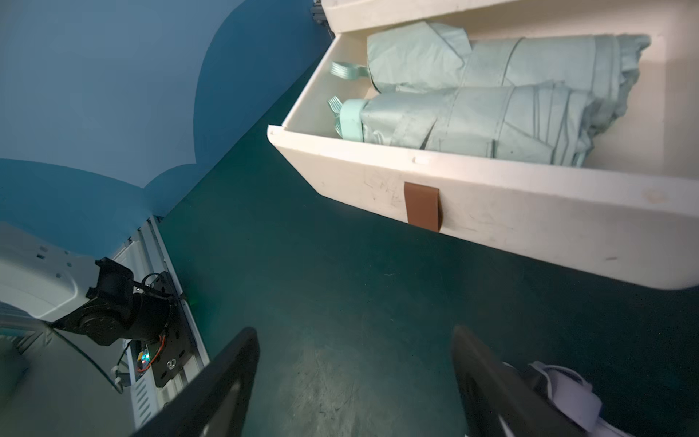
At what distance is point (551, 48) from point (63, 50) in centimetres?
72.1

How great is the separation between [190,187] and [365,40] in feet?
2.060

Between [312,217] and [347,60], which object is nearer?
[347,60]

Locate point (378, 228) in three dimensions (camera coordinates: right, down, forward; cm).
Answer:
(4.6, 2.8, 38.4)

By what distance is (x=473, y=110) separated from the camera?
15.9 centimetres

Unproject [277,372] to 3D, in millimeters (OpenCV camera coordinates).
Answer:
(-96, 207, 331)

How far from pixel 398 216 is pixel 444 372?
0.185m

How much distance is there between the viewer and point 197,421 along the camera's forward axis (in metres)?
0.060

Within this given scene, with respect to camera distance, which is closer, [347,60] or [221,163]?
[347,60]

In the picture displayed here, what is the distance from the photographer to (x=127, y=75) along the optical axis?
50.9 cm

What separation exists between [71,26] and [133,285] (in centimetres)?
44.3

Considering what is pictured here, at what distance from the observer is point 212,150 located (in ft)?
2.213

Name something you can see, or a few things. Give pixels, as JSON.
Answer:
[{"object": "lilac cloth", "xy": [567, 394]}]

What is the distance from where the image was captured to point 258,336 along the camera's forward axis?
36.7cm

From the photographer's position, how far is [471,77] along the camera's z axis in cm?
17.4

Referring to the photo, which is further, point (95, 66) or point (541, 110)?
point (95, 66)

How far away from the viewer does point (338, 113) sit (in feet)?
0.727

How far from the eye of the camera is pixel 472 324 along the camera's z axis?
0.277 meters
